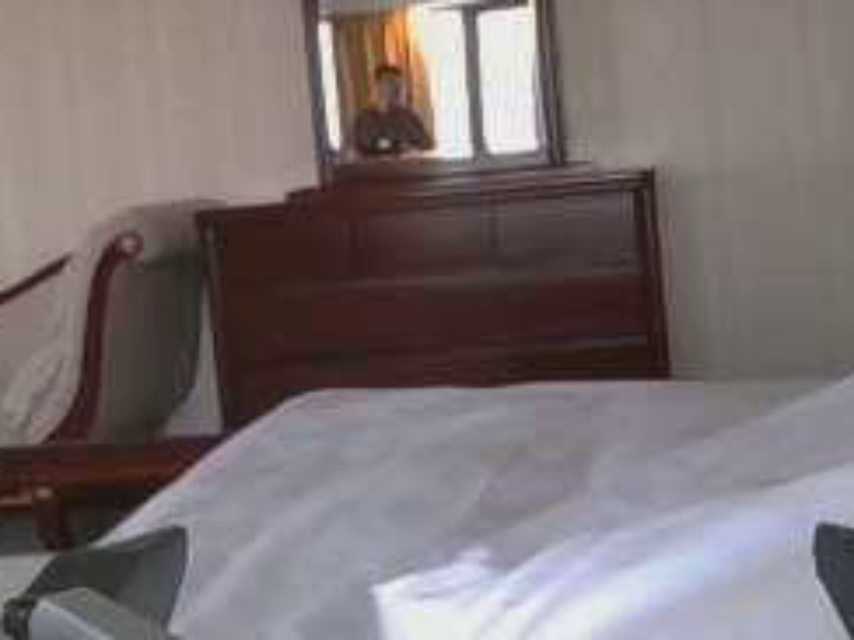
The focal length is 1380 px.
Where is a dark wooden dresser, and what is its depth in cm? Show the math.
Position in the image: (390, 281)
Edges: (210, 313), (655, 259)
Size in pixels = √((655 - 210)² + (313 - 259)²) = 448 px
Actual size ≈ 113.3 cm
Depth = focal length × actual size / size in pixels = 1380 × 113.3 / 448 = 349.0 cm
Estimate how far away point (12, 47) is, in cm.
406.1
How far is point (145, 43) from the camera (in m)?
4.001
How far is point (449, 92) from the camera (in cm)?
384.7
